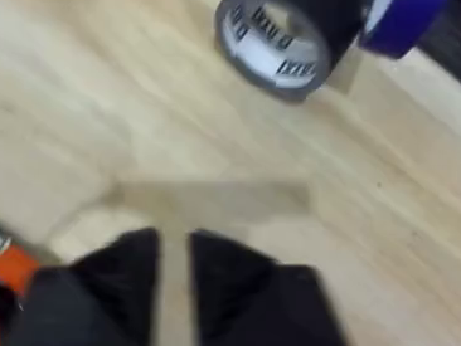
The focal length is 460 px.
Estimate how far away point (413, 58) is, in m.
0.41
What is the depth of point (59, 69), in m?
0.38
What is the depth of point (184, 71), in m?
0.39
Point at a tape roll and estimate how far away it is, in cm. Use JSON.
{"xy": [309, 14], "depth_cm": 28.2}
